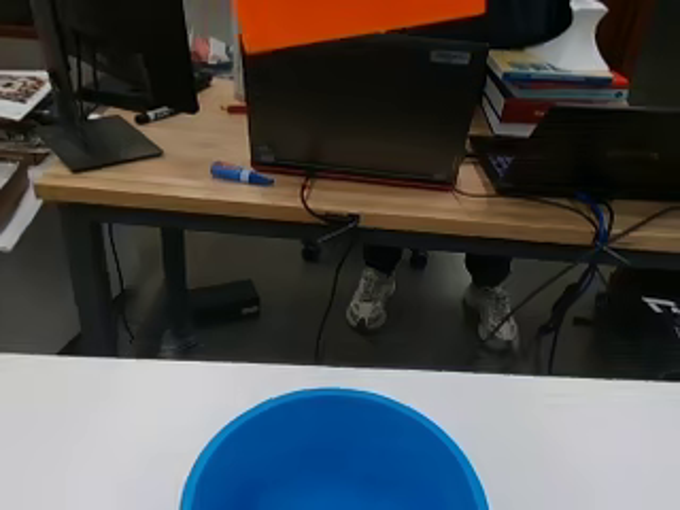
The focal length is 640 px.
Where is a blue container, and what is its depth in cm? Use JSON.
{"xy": [315, 449], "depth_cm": 43.7}
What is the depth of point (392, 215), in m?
1.047
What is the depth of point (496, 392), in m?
0.567
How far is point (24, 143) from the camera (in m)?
1.467
